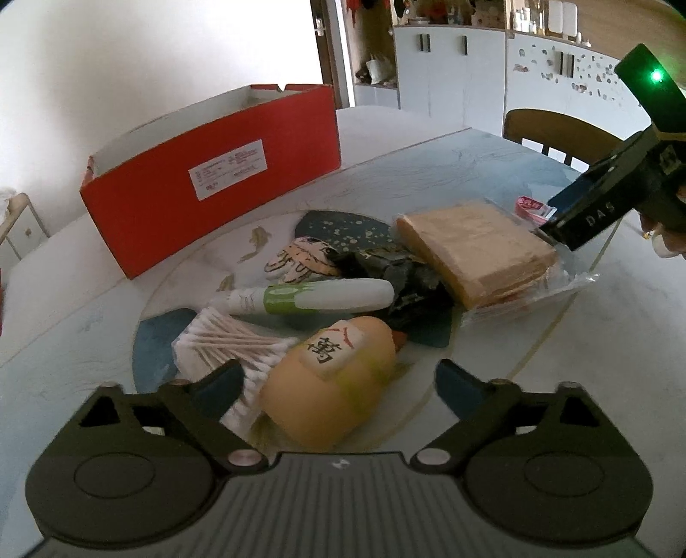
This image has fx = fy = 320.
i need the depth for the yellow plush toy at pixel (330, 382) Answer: 0.129 metres
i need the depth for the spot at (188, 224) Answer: 0.293 metres
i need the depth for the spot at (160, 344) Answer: 0.214 metres
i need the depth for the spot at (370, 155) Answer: 0.409 metres
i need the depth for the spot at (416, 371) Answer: 0.176 metres
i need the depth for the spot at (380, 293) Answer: 0.168 metres
